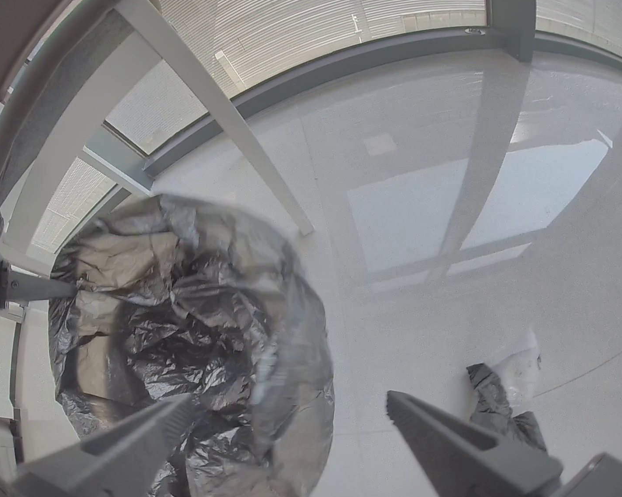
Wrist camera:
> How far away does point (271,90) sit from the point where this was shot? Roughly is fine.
around 65 cm
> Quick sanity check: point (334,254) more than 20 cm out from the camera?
yes
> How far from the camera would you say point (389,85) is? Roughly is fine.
around 57 cm
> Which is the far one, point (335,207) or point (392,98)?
point (392,98)
